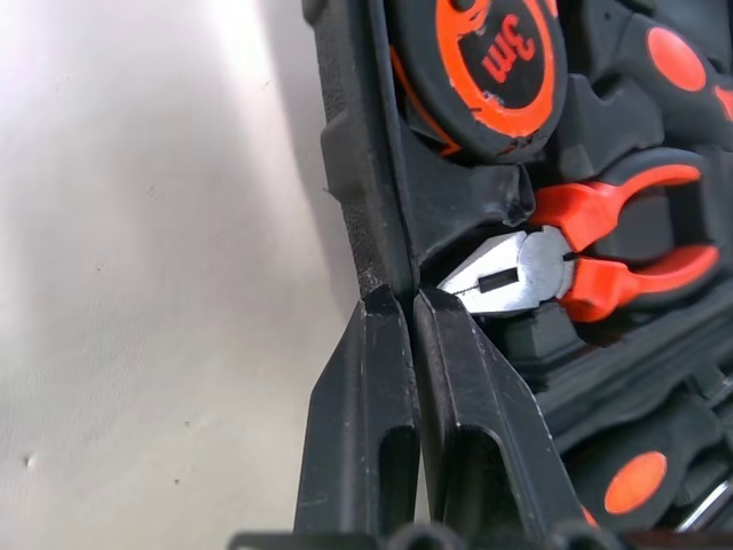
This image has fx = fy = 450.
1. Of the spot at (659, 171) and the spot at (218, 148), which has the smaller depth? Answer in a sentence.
Comparing the spot at (659, 171) with the spot at (218, 148), the nearer to the camera is the spot at (659, 171).
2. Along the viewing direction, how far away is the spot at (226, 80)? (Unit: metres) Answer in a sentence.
The spot at (226, 80) lies at roughly 0.161 meters from the camera.
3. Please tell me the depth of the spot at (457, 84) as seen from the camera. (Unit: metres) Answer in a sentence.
Measured from the camera, the spot at (457, 84) is 0.099 meters away.
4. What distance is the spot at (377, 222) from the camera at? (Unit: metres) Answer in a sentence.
In this image, the depth of the spot at (377, 222) is roughly 0.095 meters.
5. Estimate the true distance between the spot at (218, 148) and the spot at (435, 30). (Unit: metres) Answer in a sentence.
distance from the spot at (218, 148) to the spot at (435, 30) is roughly 0.088 meters
